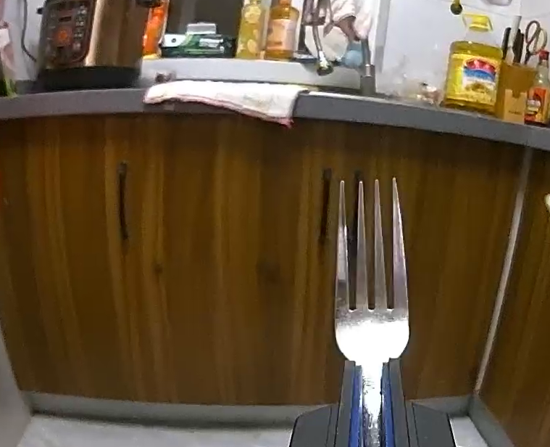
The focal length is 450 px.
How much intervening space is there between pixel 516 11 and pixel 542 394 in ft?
4.071

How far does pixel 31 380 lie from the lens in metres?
0.970

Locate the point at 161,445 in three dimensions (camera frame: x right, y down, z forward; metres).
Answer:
(-0.298, 0.519, 0.966)

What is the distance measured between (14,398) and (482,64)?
5.123 feet

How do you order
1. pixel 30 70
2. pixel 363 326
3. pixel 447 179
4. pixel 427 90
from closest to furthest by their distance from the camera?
pixel 363 326 → pixel 447 179 → pixel 30 70 → pixel 427 90

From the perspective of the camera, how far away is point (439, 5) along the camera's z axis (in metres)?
1.268

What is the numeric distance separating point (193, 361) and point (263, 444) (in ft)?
0.887

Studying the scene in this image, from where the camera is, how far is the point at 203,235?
88.3 centimetres

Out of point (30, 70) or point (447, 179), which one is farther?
point (30, 70)

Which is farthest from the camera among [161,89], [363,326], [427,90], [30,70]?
[427,90]

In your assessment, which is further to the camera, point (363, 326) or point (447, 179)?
point (447, 179)

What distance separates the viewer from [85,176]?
84.0 centimetres

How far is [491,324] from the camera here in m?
0.961

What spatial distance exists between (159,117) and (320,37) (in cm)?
51.3

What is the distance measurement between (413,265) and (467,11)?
3.041 ft

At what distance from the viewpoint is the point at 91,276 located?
0.897 meters

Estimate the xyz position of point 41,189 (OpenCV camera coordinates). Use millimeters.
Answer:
(-492, -80, 841)

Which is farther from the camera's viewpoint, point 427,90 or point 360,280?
point 427,90

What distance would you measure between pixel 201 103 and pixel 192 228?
24.3 centimetres

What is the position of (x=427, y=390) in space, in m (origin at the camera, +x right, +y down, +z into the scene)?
(0.371, 0.416, 1.014)

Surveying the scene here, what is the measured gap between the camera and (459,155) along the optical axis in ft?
2.793

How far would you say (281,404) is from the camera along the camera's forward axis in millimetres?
1006

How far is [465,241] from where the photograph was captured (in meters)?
0.901
